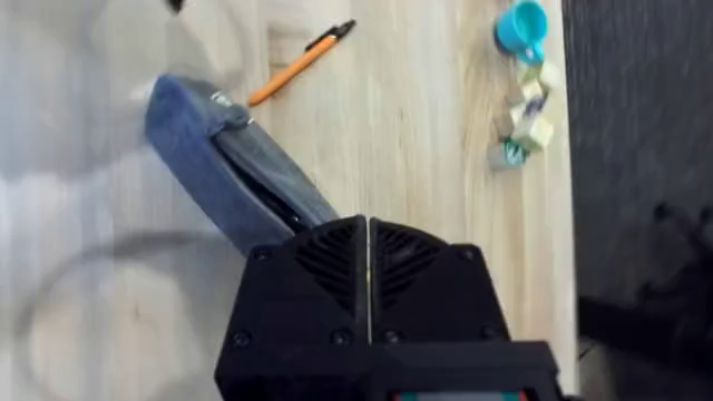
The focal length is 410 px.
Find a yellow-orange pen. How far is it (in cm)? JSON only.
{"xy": [323, 43], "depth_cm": 41.6}
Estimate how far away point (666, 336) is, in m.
1.225
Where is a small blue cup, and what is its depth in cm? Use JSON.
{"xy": [520, 29], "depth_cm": 51.4}
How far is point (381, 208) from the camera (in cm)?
44.5
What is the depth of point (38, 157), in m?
0.328
